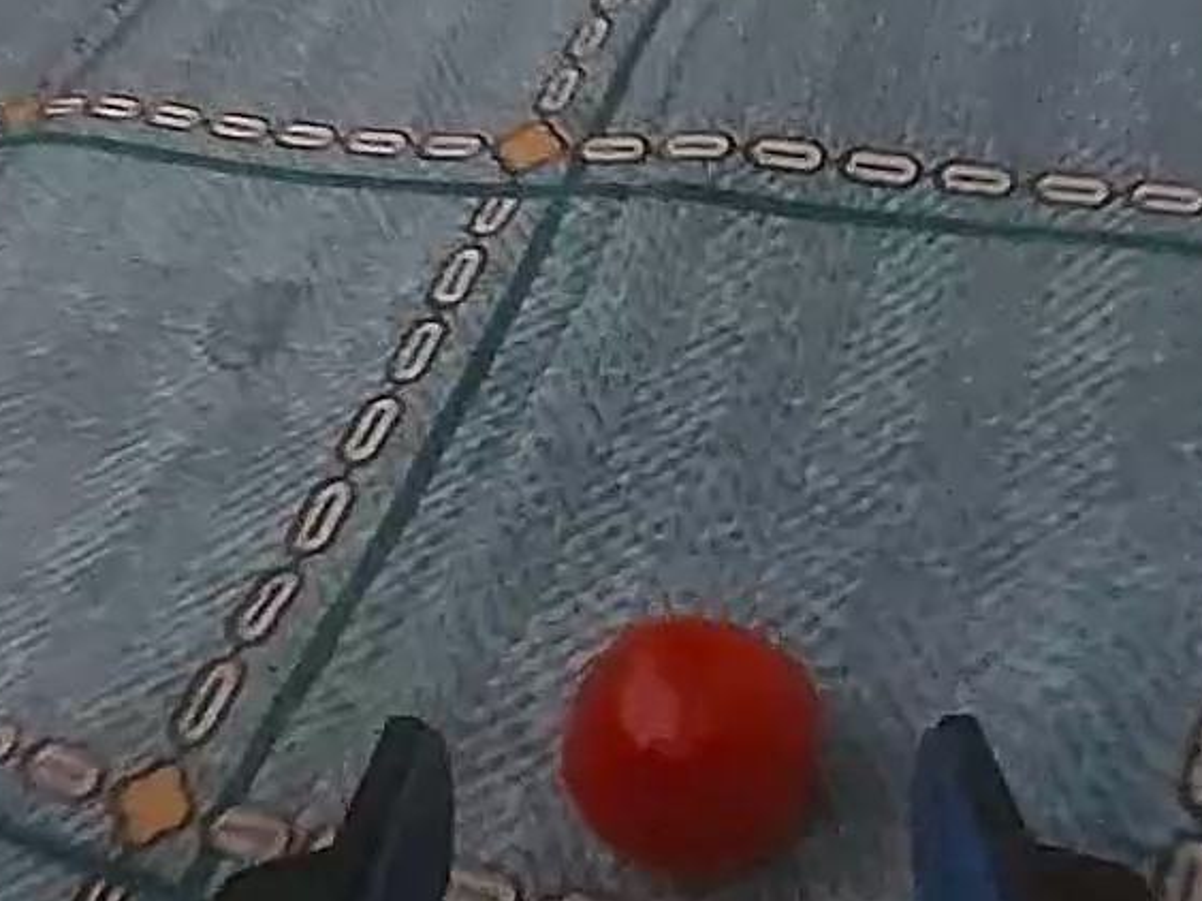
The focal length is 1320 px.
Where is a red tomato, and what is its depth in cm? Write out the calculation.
Location: (690, 726)
Edges: (652, 871), (734, 625)
Apparent size = √((734 − 652)² + (871 − 625)²) = 259 px
True size ≈ 2.8 cm
Distance from the camera = focal length × true size / apparent size = 1320 × 2.8 / 259 = 14.3 cm
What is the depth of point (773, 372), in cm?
18.9
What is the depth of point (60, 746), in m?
0.166
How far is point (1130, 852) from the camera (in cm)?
13.5
